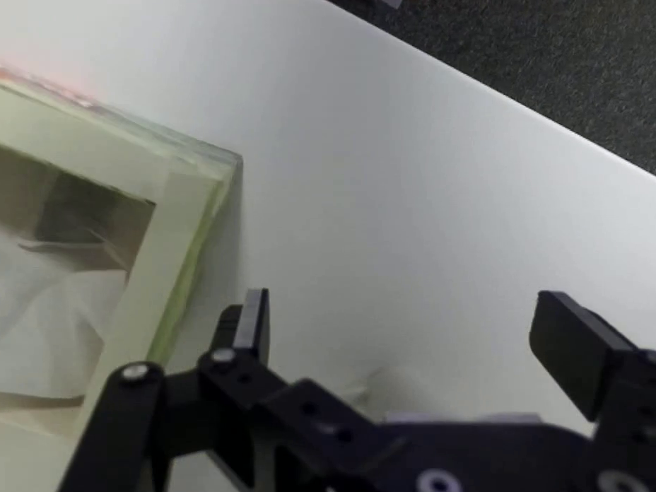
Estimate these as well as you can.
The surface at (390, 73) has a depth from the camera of 320 mm.
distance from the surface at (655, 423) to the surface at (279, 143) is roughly 268 mm
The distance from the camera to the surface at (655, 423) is 89 mm.
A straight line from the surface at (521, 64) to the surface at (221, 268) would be 1198 mm long.
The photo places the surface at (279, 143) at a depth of 325 mm.
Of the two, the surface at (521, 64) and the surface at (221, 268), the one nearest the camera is the surface at (221, 268).
